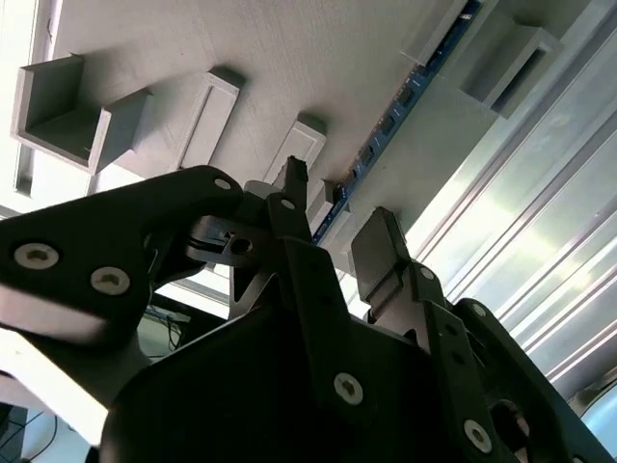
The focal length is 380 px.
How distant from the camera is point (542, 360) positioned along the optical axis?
29.1cm

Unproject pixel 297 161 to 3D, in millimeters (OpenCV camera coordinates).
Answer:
(-4, -27, 155)

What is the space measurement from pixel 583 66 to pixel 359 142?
115 millimetres

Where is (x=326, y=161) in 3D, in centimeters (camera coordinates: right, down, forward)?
(1.0, -3.6, 20.6)

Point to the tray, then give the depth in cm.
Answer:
(290,58), 18.0 cm

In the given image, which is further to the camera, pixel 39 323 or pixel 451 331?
pixel 451 331

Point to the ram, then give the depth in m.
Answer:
(394,120), 0.181 m

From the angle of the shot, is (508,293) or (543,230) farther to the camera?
(508,293)

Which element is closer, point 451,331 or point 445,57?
point 451,331

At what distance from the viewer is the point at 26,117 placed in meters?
0.162

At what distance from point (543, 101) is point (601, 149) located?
4.7 cm

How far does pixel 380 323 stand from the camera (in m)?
0.122

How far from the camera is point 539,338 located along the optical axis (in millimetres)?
279

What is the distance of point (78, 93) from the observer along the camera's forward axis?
0.192m

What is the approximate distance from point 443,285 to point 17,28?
27.8 centimetres

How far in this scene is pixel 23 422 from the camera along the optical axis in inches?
63.72

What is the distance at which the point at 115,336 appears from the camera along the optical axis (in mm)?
65

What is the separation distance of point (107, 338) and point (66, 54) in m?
0.176

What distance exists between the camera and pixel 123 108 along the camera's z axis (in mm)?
169
